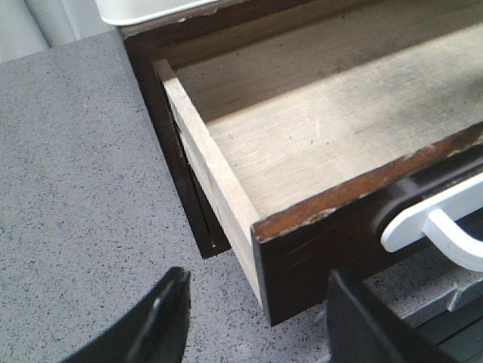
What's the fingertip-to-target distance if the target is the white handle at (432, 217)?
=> Roughly 9.2 cm.
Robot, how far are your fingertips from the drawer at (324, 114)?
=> Roughly 19.4 cm.
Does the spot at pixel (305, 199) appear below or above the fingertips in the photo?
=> Above.
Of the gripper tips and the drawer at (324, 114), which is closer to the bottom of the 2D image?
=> The gripper tips.
